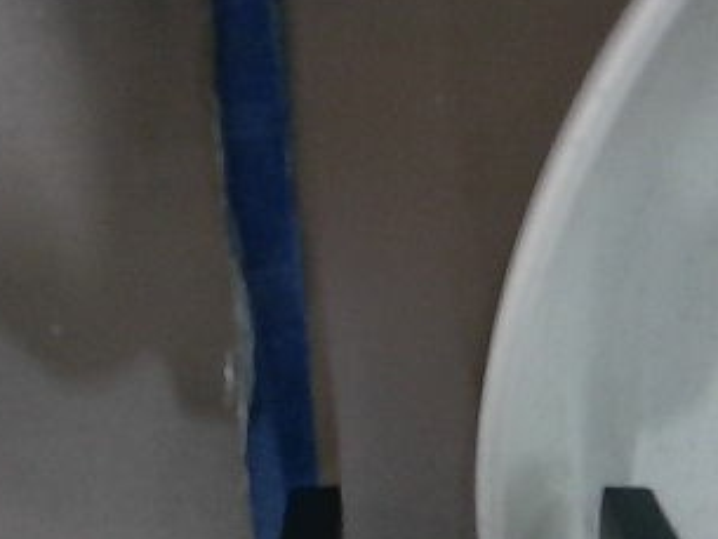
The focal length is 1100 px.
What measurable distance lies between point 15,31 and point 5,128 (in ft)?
0.039

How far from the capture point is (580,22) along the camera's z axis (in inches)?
5.42

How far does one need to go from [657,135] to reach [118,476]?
0.290 ft

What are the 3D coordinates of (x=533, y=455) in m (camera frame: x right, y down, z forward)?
(0.025, 0.027, 0.158)

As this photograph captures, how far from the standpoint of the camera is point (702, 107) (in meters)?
0.143

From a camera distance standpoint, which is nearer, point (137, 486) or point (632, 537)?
point (632, 537)

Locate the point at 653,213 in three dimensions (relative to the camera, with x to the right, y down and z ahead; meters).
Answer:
(0.040, -0.008, 0.149)

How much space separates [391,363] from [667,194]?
0.147 feet

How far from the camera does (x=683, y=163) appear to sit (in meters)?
0.146

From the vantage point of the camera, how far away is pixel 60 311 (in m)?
0.144

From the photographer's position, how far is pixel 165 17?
5.06 inches

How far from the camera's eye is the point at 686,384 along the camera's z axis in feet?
0.533

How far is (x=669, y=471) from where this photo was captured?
0.557 feet

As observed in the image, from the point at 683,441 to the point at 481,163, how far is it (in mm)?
58

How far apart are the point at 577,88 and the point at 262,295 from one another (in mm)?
50

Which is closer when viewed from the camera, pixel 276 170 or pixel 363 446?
pixel 276 170

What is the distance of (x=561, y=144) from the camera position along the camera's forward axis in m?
0.145

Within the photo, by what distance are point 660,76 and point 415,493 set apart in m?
0.072

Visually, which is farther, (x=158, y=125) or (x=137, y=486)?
(x=137, y=486)

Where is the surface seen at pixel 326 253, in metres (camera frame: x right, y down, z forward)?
(-0.004, -0.002, 0.147)

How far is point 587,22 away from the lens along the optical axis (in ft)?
0.453
